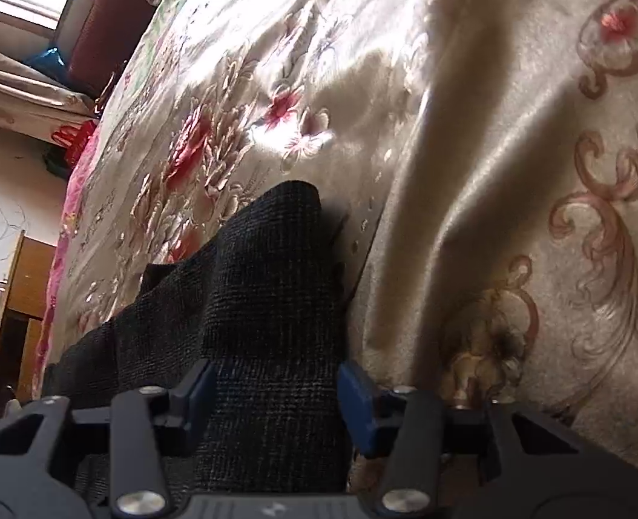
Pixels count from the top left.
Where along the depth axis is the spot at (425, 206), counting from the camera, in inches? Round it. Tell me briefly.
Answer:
Looking through the camera, the spot at (425, 206) is about 6 inches away.
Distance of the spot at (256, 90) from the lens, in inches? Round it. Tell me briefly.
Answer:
The spot at (256, 90) has a depth from the camera of 12 inches.
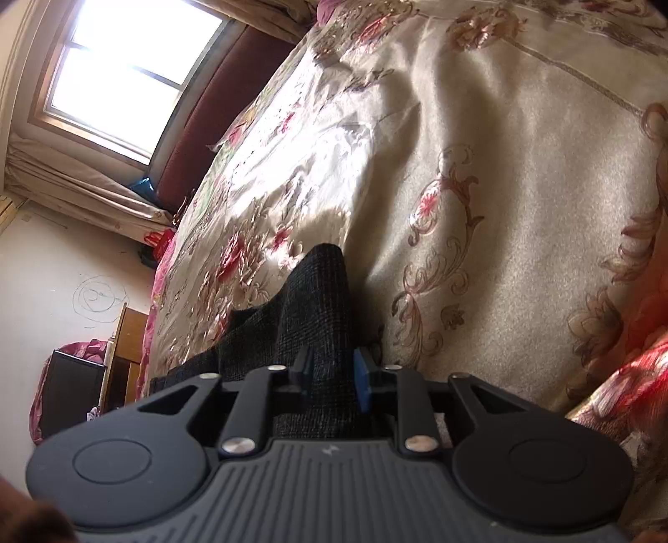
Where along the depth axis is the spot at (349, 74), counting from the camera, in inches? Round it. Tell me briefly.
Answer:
Looking through the camera, the spot at (349, 74) is about 15 inches away.
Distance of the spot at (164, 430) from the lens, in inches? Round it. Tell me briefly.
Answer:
The spot at (164, 430) has a depth from the camera of 2 inches.
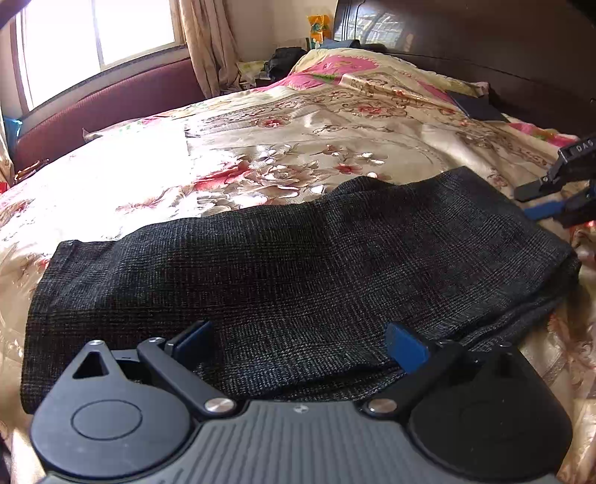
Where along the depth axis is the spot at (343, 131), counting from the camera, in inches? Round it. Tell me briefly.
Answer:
Looking through the camera, the spot at (343, 131) is about 19 inches away.
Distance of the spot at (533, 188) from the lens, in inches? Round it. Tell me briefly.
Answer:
The spot at (533, 188) has a depth from the camera of 8 inches.
